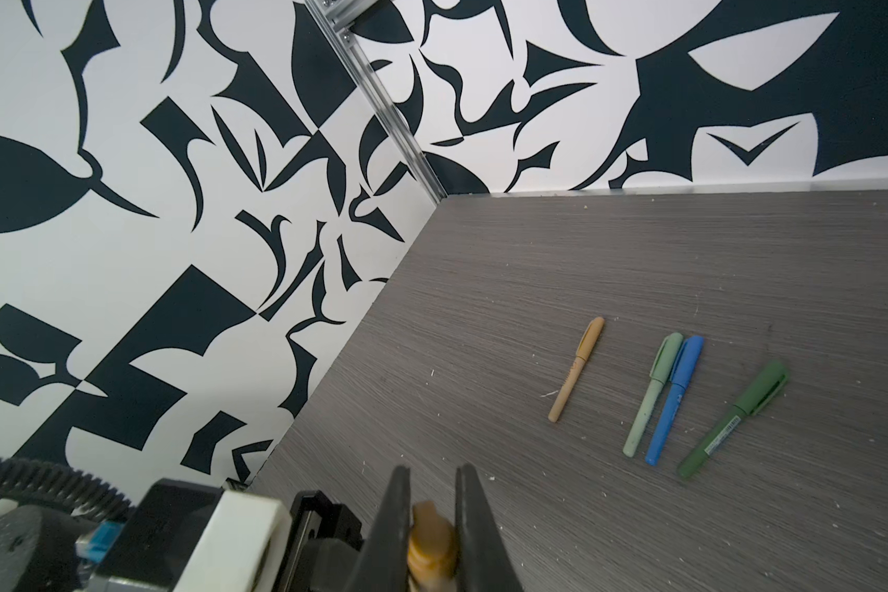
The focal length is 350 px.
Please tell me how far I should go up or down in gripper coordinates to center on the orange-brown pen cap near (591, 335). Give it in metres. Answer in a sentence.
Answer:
The gripper's vertical error to the orange-brown pen cap near (591, 335), expressed in its own frame, is 0.165 m down.
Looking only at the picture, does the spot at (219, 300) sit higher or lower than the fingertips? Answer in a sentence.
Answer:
The spot at (219, 300) is higher in the picture.
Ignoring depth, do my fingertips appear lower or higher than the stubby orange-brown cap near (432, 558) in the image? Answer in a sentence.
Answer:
In the image, the fingertips appear higher than the stubby orange-brown cap near (432, 558).
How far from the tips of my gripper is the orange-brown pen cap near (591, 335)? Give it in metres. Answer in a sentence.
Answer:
The separation between the fingertips and the orange-brown pen cap near (591, 335) measures 0.399 m.
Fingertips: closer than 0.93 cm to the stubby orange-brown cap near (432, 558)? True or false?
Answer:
False.
